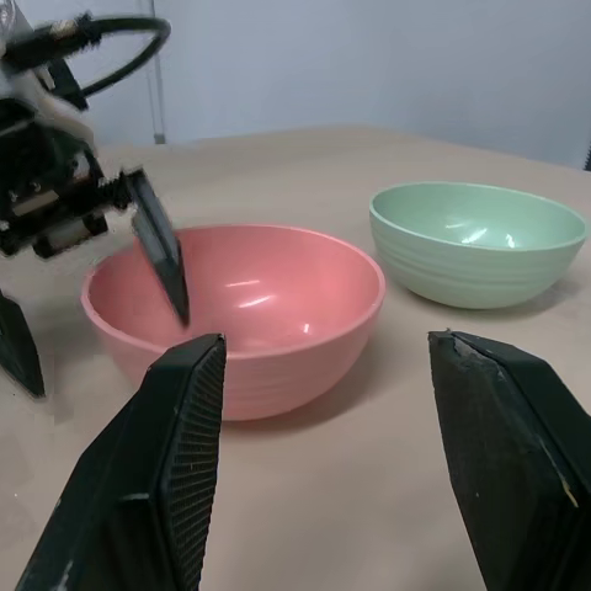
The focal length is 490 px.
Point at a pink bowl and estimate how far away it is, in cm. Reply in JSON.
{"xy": [292, 296], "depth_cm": 26.8}
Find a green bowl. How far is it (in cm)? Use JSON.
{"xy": [494, 267], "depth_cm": 25.2}
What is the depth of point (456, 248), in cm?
24.9
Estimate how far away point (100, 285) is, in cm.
22.1
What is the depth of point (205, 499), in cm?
7.7
